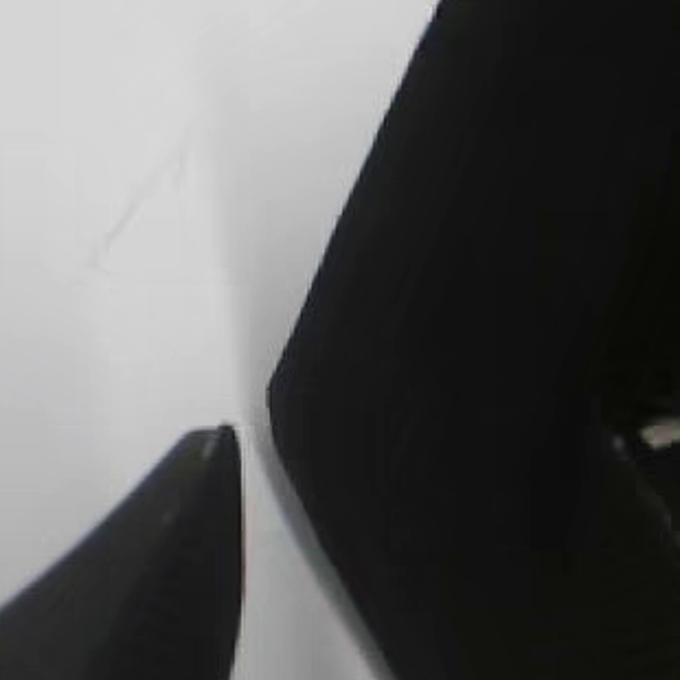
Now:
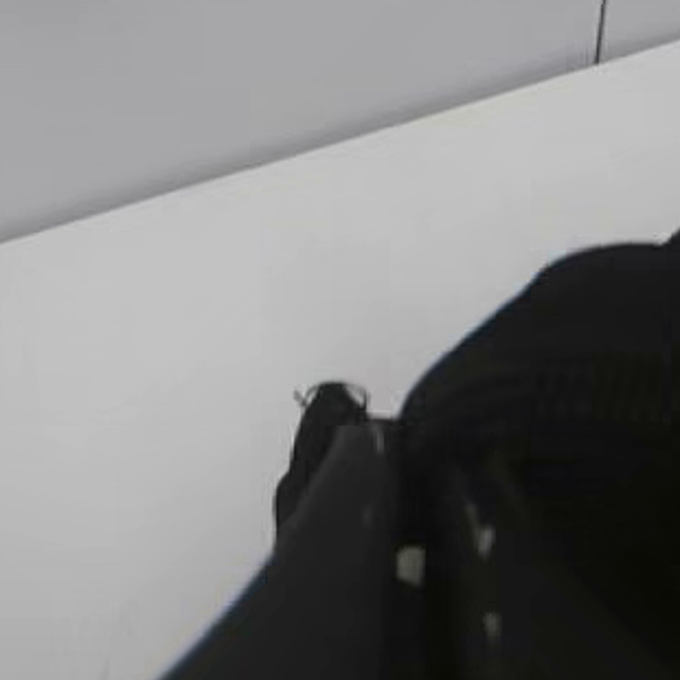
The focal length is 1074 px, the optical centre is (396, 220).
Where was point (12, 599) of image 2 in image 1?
out of view
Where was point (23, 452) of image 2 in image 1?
out of view
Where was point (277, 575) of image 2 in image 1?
on the gripper
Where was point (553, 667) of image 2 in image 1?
on the gripper
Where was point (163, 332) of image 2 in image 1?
out of view
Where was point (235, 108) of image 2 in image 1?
out of view
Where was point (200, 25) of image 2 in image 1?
out of view
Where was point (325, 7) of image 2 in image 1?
out of view
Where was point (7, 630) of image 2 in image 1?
out of view
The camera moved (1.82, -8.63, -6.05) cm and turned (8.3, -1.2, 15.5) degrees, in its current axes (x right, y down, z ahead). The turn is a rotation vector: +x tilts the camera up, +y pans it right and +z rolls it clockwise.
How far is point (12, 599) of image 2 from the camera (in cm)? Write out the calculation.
Same point in image 1: out of view, so can't triangulate
Depth by eye ~ 37.2 cm
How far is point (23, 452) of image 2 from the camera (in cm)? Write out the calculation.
Same point in image 1: out of view, so can't triangulate
Depth by eye ~ 42.5 cm
